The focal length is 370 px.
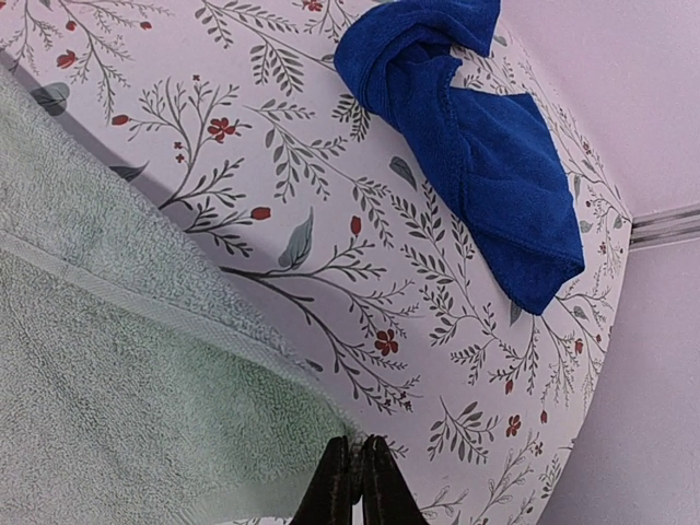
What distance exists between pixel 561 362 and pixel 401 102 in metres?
0.235

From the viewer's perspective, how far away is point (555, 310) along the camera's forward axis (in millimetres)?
266

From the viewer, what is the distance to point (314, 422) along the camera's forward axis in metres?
0.122

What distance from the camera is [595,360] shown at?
0.959 ft

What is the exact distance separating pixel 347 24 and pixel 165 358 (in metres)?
0.222

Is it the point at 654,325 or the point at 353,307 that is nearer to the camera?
the point at 353,307

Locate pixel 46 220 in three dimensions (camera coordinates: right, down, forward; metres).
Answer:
(-0.127, -0.017, 0.118)

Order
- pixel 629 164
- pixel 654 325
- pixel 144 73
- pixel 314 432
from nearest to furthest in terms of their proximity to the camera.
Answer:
1. pixel 314 432
2. pixel 144 73
3. pixel 654 325
4. pixel 629 164

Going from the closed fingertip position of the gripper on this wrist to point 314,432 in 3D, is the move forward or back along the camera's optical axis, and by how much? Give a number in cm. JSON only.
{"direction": "forward", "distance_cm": 2.8}

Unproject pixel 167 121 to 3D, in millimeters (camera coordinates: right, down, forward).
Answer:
(-89, -66, 156)

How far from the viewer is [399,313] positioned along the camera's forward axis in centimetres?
19.9

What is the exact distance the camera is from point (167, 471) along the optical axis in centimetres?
12.9

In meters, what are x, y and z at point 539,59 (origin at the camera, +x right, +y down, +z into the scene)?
(0.202, -0.216, 0.326)

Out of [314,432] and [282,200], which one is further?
[282,200]

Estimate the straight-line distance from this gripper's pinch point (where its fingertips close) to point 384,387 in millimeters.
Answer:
98

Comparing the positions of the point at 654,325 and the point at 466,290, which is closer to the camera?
the point at 466,290

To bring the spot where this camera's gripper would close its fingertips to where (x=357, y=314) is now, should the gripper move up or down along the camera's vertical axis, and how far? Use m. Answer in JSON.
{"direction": "up", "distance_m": 0.025}

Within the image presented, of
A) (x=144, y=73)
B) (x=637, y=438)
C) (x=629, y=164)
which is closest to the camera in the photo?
(x=144, y=73)

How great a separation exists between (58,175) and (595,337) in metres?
0.409

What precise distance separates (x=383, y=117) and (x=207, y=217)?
114 mm

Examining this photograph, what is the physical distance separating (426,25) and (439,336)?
0.185 metres

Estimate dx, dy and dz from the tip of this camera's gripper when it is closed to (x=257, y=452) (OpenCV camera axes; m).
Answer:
(-0.038, 0.022, 0.035)

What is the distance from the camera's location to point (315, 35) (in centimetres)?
20.0

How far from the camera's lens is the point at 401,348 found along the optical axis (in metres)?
0.197

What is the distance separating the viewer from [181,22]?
0.532 ft

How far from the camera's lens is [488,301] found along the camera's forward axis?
23.1 centimetres

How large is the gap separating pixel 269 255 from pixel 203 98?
0.087m
